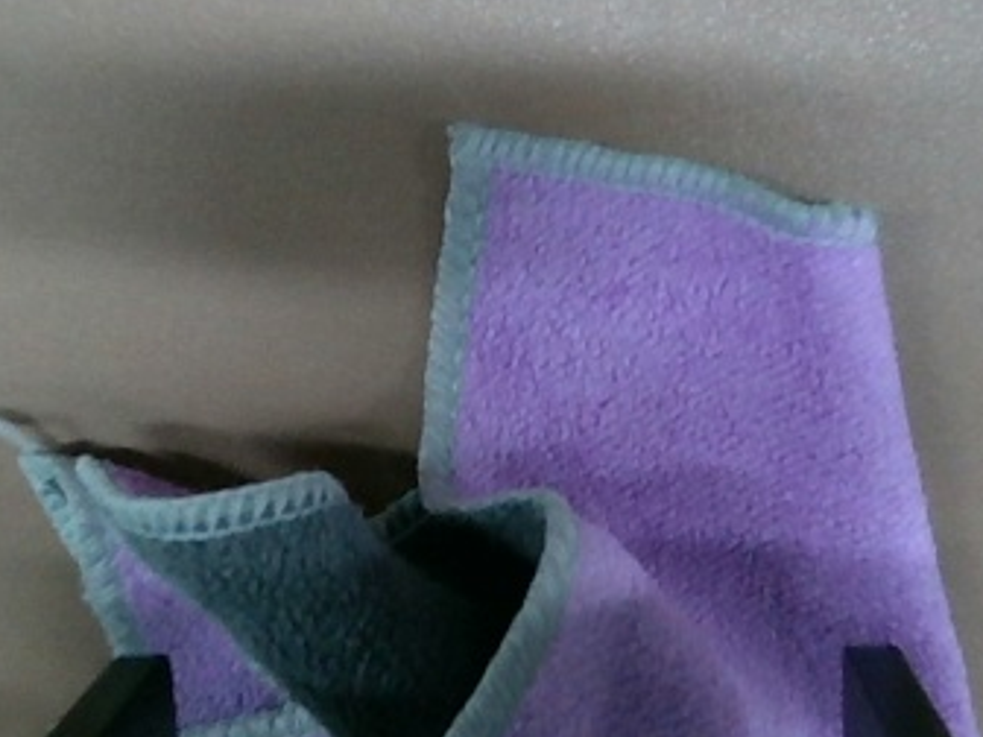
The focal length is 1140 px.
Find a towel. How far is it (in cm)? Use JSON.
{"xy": [528, 709], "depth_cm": 14.0}
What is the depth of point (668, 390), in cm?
17.3
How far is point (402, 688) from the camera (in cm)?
15.3
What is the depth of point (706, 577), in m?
0.173
